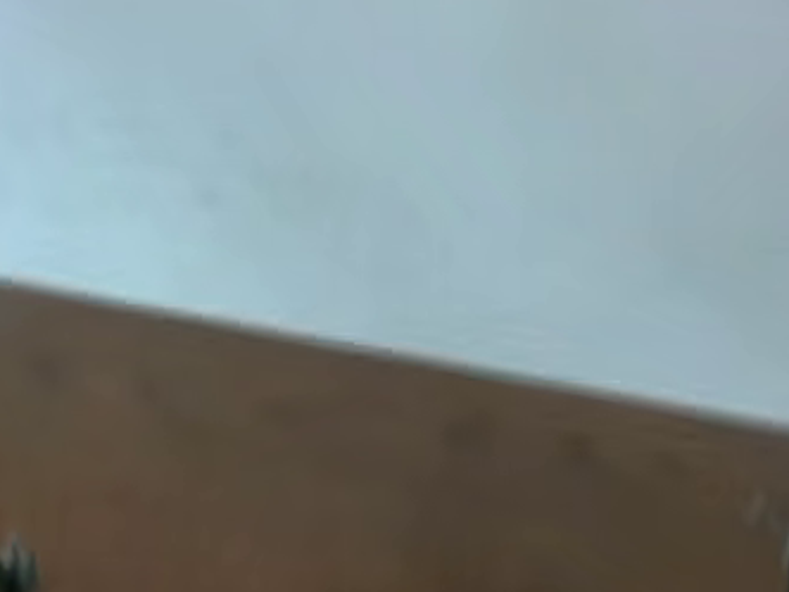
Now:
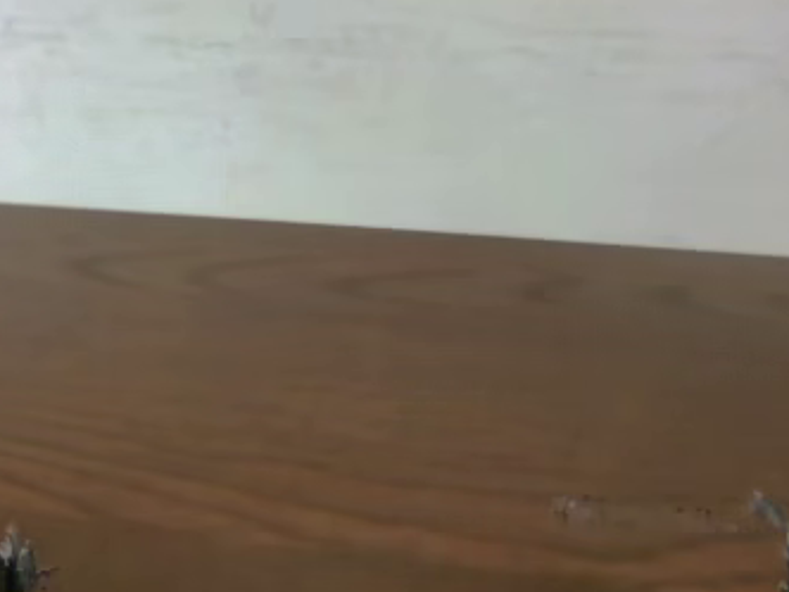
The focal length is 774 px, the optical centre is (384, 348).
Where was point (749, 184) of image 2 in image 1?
[662, 341]
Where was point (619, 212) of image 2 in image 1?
[545, 350]
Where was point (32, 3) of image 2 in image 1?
[8, 100]
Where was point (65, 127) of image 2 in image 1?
[33, 212]
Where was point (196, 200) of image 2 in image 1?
[156, 292]
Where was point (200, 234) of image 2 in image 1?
[159, 329]
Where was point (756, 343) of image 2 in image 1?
[645, 508]
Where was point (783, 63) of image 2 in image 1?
[699, 248]
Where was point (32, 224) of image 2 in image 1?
out of view
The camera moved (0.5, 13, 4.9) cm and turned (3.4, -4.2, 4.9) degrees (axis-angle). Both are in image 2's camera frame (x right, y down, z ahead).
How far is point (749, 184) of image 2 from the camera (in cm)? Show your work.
Same point in image 1: (662, 341)
Lens distortion: small
Without the rotation = (662, 341) rotated by (-3.4, 4.2, -4.9) degrees = (728, 360)
Disparity in y = 360 - 184 = 176 px
Pixels from centre = 360 - 348 = 12 px
Depth = (focal length * move down - pixels from centre * move ahead) / disparity = (774 * 13 - 12 * 4.9) / 176 = (10062 - 58.8) / 176 = 10003.2 / 176 = 56.8 cm
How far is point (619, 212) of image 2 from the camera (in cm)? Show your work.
Same point in image 1: (545, 350)
Lens distortion: small
Without the rotation = (545, 350) rotated by (-3.4, 4.2, -4.9) degrees = (607, 380)
Disparity in y = 380 - 212 = 168 px
Pixels from centre = 380 - 348 = 32 px
Depth = (focal length * move down - pixels from centre * move ahead) / disparity = (774 * 13 - 32 * 4.9) / 168 = (10062 - 156.8) / 168 = 9905.2 / 168 = 59.0 cm
